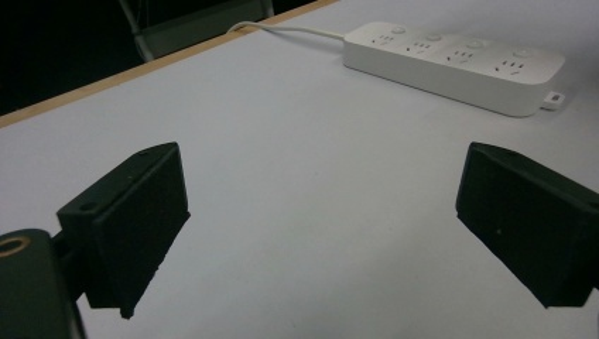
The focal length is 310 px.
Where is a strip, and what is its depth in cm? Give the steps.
Position in the image: (457, 64)
Opposite edges: (343, 46), (548, 87)
Size in pixels = sqrt((548 - 343)^2 + (87 - 46)^2) = 209 px
Physical size: about 19.8 cm
Distance from the camera = focal length * physical size / size in pixels = 310 * 19.8 / 209 = 29.4 cm
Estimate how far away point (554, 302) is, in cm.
6.8
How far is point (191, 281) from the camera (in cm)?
18.8
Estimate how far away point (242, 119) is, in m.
0.315
